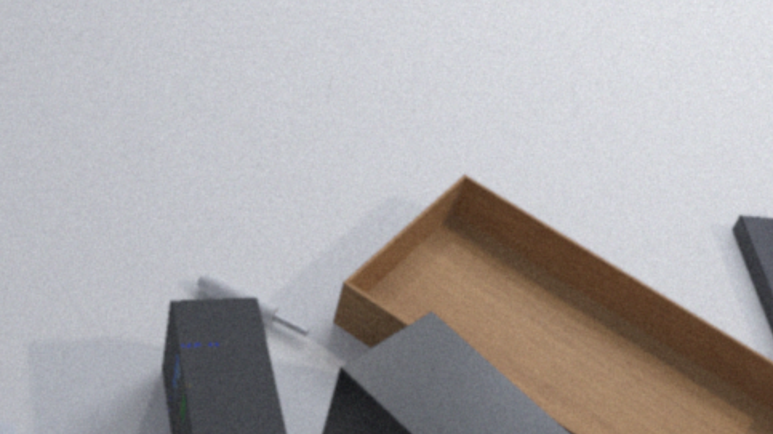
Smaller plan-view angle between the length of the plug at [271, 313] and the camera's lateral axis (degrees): 26°
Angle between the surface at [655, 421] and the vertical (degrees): 90°
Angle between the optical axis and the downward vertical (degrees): 48°
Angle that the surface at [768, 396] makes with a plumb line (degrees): 1°
